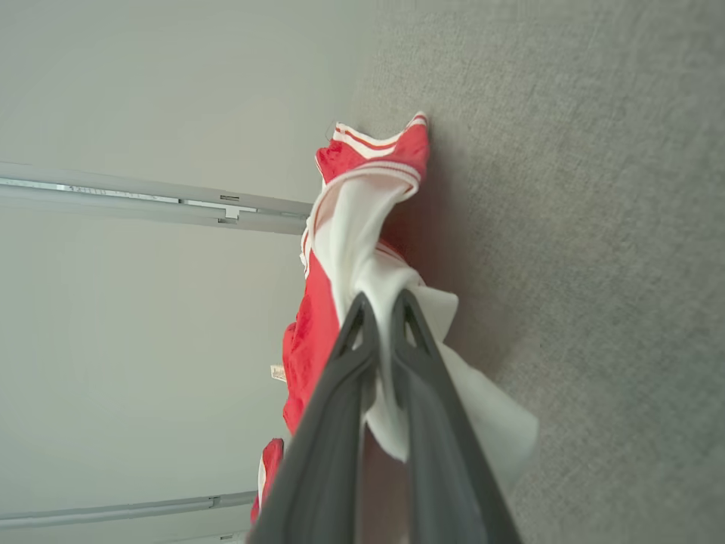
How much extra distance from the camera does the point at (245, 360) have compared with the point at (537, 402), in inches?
32.4
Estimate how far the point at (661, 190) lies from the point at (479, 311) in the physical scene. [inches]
3.2
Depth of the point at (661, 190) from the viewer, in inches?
3.9
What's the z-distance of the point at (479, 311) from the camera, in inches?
6.4
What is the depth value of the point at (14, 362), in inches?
31.0
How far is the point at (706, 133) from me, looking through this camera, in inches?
3.5
